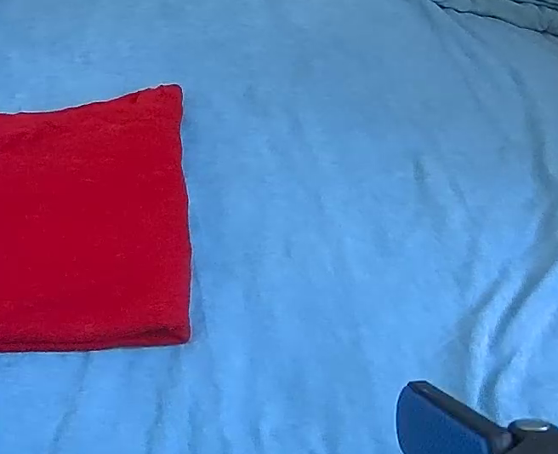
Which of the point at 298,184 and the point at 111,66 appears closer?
the point at 298,184

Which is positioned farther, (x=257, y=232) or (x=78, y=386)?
(x=257, y=232)

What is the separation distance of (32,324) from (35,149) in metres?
0.169

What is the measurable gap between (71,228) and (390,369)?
0.211 m

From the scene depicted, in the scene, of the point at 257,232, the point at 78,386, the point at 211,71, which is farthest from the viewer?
the point at 211,71

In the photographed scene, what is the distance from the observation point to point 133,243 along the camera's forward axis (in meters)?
0.378

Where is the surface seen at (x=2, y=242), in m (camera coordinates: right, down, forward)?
(-0.169, 0.009, 0.364)

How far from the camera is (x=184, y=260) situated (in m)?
0.374

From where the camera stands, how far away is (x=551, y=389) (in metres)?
0.361

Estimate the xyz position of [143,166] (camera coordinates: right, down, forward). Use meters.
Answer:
(-0.095, -0.043, 0.438)

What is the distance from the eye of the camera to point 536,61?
29.98 inches

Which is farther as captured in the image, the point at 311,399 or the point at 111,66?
the point at 111,66

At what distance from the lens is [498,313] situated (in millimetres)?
400

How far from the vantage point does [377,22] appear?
2.607 feet

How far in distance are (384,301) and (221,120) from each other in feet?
0.861

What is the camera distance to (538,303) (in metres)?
0.411

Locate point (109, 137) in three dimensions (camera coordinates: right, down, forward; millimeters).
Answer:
(-127, -68, 461)

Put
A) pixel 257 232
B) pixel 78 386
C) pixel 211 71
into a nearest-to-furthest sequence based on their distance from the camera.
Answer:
pixel 78 386
pixel 257 232
pixel 211 71

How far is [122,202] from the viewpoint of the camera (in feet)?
1.328

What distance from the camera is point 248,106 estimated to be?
2.013ft

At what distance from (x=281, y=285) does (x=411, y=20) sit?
0.556 meters

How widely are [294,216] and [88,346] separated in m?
0.184

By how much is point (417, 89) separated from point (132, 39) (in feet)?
1.111
